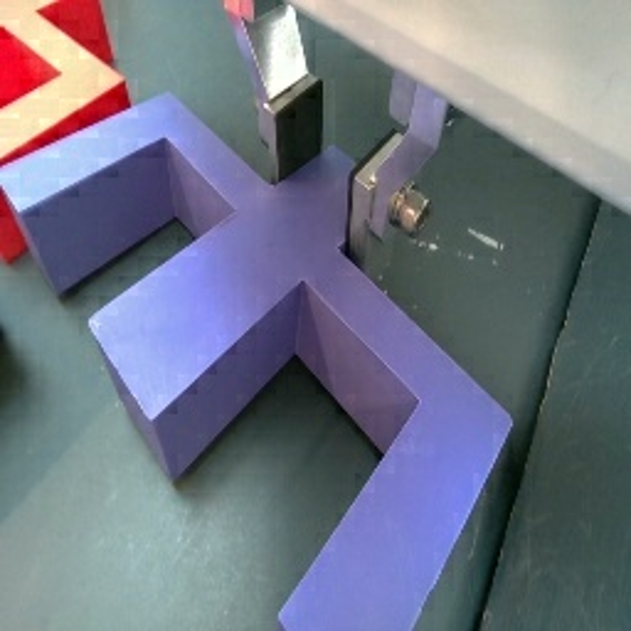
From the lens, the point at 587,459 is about 11.3 cm away.
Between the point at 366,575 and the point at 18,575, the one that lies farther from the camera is the point at 18,575.
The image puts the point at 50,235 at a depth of 13.3 cm.
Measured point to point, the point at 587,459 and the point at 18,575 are 16.4 cm apart.
